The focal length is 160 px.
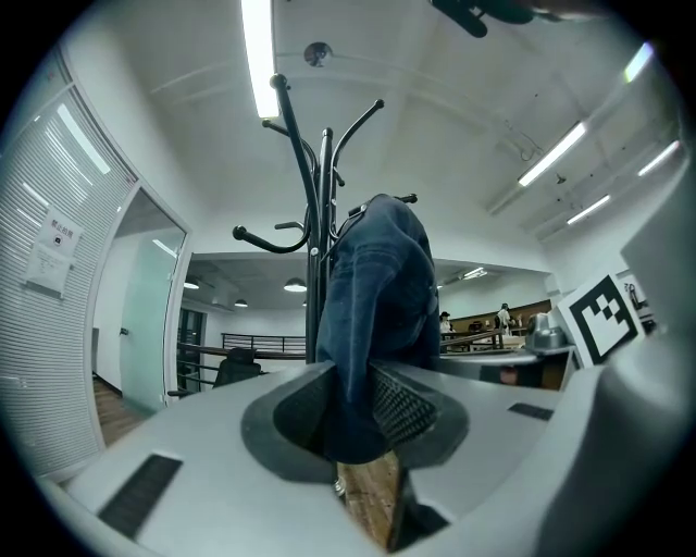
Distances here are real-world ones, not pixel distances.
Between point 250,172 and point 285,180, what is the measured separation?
50.0 centimetres

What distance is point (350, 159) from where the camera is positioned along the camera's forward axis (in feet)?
6.64

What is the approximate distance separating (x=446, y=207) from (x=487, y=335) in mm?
2245

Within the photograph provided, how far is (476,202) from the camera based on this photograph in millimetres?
2621

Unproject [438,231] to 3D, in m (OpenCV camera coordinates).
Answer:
(1.447, -0.760, 2.396)

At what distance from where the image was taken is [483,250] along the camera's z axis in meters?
2.53

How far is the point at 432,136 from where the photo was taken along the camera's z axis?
1.68 meters

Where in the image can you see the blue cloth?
[376,296]

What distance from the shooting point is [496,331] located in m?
2.02

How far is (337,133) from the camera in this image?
64.32 inches

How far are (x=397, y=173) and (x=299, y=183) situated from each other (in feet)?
4.88

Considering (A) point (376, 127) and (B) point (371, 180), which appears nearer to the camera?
(A) point (376, 127)

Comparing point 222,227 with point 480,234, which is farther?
point 480,234

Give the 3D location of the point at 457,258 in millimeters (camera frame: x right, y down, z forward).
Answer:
(1743, -321, 2350)

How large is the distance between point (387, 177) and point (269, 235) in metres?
1.95

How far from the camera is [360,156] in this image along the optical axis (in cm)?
199.4

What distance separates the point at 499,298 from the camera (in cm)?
436.3
